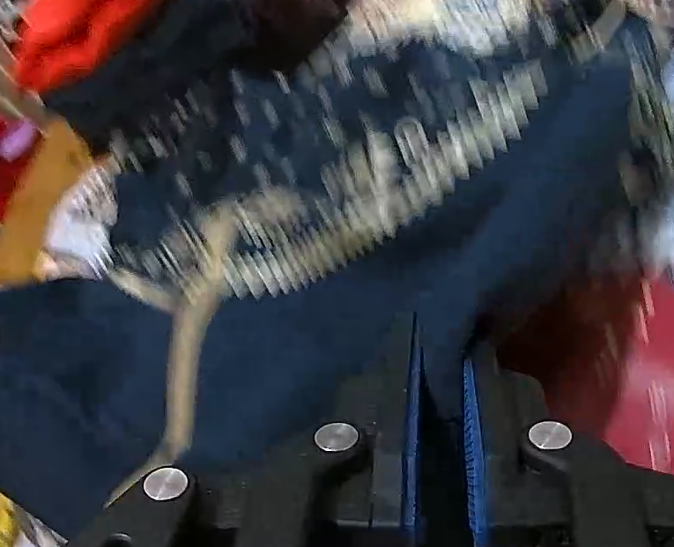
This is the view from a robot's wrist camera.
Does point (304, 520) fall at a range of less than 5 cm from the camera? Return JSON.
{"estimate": false}
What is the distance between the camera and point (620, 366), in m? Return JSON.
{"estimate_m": 0.152}
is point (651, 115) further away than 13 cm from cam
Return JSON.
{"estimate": true}
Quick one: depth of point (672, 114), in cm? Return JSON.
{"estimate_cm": 21.4}
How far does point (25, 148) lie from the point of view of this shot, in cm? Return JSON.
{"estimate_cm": 118.4}
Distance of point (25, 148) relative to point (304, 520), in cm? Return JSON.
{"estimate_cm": 140.2}
